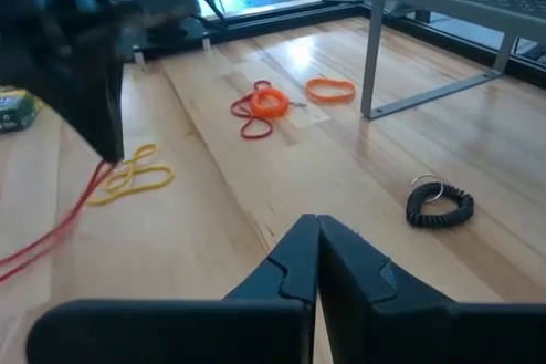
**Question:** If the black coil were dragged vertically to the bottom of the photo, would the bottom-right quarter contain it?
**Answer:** yes

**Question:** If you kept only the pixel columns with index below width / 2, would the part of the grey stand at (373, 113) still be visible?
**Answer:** no

